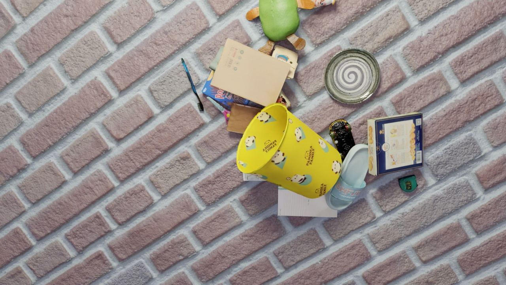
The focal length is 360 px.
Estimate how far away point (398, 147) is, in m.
1.139
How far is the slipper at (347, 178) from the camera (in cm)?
119.6
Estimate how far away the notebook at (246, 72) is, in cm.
109.4
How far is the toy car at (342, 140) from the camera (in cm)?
120.1
